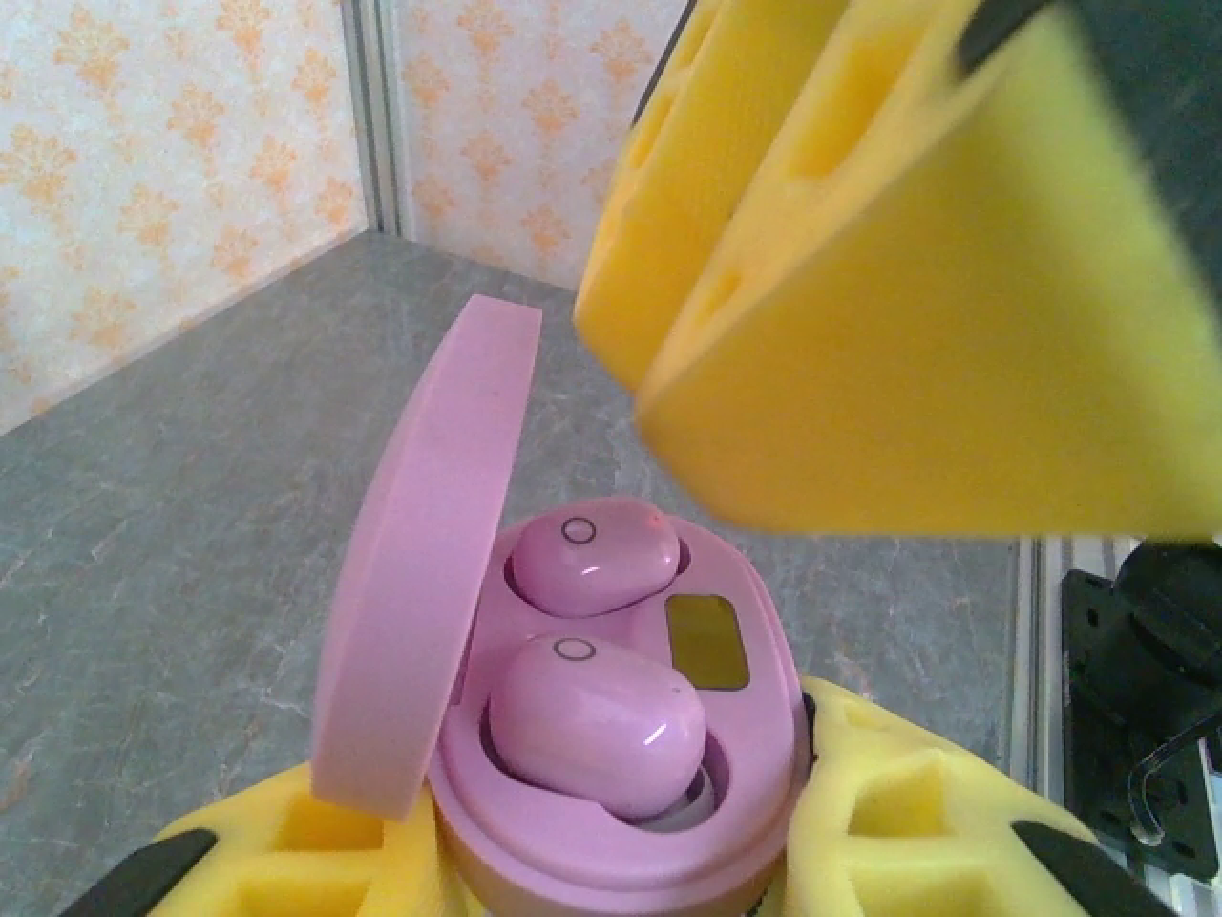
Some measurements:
- Edge to edge, how wide is the pink earbud at <596, 554>?
- around 0.014 meters
- What does the pink earbud at <596, 554> measure lengthwise?
- around 0.021 meters
- Give the depth of the lid relative to the camera.
- around 0.050 meters
- Pick the nearer of the pink earbud at <596, 554> and the pink charging case.
- the pink charging case
